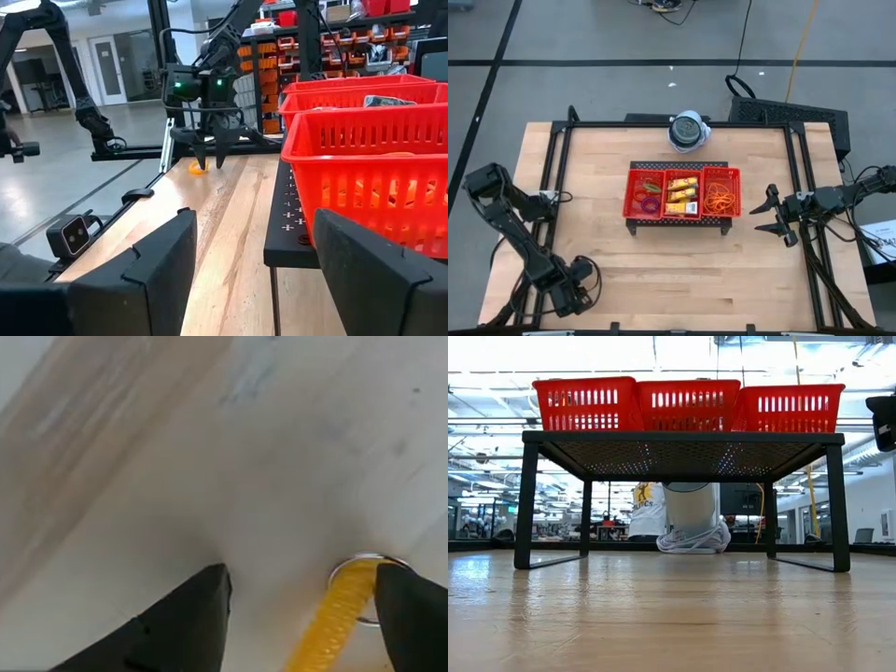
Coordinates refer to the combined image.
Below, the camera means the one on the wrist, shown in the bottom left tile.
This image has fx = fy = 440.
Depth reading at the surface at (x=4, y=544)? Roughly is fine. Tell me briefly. Looks like 10 cm.
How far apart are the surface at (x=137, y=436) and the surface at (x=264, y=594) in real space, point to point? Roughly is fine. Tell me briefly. About 5 cm.
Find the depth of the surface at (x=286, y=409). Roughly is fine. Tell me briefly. Estimated at 9 cm.
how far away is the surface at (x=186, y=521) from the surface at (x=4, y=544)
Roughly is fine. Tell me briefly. Around 4 cm.
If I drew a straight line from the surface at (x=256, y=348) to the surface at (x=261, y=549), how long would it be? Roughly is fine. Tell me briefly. Roughly 5 cm.
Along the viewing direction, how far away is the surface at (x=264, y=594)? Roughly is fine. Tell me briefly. Maybe 11 cm.
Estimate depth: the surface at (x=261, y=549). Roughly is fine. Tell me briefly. About 11 cm.
